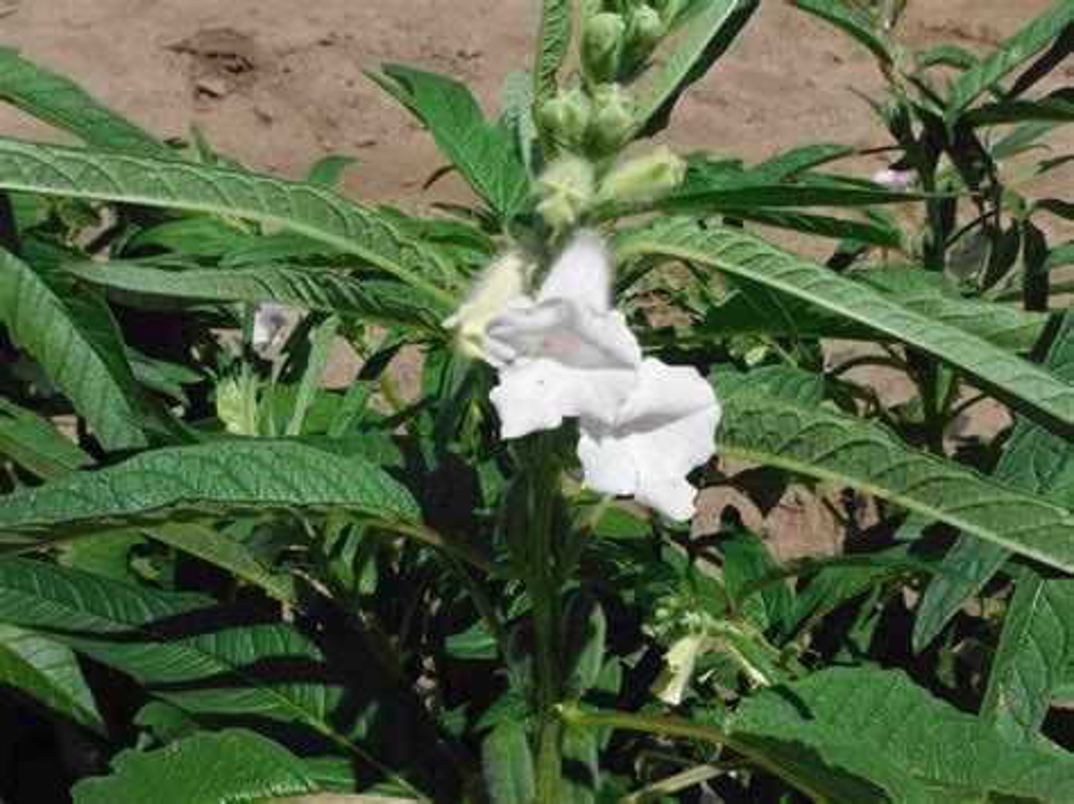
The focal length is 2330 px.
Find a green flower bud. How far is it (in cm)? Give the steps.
Pixel: (642, 177)
Edge pixels: (597, 193), (685, 164)
Size in pixels = √((685 − 597)² + (193 − 164)²) = 93 px
True size ≈ 1.4 cm
Distance from the camera = focal length × true size ÷ size in pixels = 2330 × 1.4 ÷ 93 = 35.1 cm
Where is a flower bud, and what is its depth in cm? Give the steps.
Pixel: (490, 297)
Edge pixels: (456, 345), (524, 250)
Size in pixels = √((524 − 456)² + (345 − 250)²) = 117 px
True size ≈ 1.8 cm
Distance from the camera = focal length × true size ÷ size in pixels = 2330 × 1.8 ÷ 117 = 35.8 cm
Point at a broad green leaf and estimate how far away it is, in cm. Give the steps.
Pixel: (275, 286)
Edge pixels: (66, 268), (447, 309)
Size in pixels = √((447 − 66)² + (309 − 268)²) = 383 px
True size ≈ 6.1 cm
Distance from the camera = focal length × true size ÷ size in pixels = 2330 × 6.1 ÷ 383 = 37.1 cm
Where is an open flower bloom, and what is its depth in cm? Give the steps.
Pixel: (563, 347)
Edge pixels: (526, 433), (599, 236)
Size in pixels = √((599 − 526)² + (433 − 236)²) = 210 px
True size ≈ 3.2 cm
Distance from the camera = focal length × true size ÷ size in pixels = 2330 × 3.2 ÷ 210 = 35.5 cm
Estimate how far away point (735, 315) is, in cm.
40.7
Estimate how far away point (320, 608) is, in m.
0.482
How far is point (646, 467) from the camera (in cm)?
36.3
